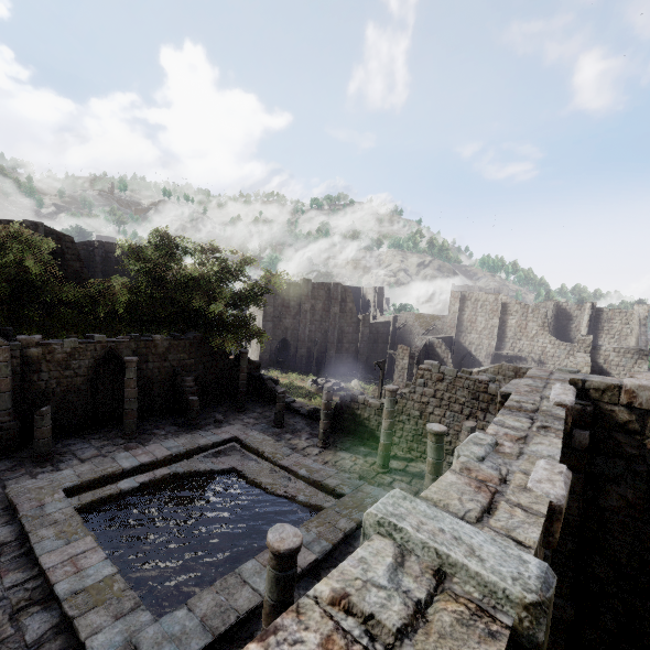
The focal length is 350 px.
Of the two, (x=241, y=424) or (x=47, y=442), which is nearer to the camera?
(x=47, y=442)

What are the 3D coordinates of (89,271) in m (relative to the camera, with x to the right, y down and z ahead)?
(-24.46, -5.48, 35.89)

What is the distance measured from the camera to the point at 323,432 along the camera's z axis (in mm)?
18088

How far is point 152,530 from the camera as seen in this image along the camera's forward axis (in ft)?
37.3

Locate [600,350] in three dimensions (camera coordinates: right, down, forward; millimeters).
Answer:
(29822, 2873, 39084)

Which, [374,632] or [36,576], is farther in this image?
[36,576]

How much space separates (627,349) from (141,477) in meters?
45.8

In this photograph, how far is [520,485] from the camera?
2461 millimetres

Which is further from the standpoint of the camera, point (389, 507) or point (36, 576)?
point (36, 576)

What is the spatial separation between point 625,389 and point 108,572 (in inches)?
470

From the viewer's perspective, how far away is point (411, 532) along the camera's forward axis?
1663 mm

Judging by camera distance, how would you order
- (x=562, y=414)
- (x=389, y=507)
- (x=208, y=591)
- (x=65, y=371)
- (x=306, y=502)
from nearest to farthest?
1. (x=389, y=507)
2. (x=562, y=414)
3. (x=208, y=591)
4. (x=306, y=502)
5. (x=65, y=371)

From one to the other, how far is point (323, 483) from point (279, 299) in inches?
1282

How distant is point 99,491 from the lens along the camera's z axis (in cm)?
1307

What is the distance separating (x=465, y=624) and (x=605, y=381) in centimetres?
591

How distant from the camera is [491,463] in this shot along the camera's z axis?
2746mm

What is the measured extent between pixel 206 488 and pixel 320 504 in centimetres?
459

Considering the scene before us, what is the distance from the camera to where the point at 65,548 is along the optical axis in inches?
373

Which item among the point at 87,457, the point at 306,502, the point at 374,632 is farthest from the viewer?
the point at 87,457

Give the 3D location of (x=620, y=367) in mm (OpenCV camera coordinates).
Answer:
(31158, 4545, 38151)

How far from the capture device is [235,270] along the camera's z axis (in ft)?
86.4

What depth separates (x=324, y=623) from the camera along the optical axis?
1.19 metres

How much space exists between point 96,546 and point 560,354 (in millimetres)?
45992
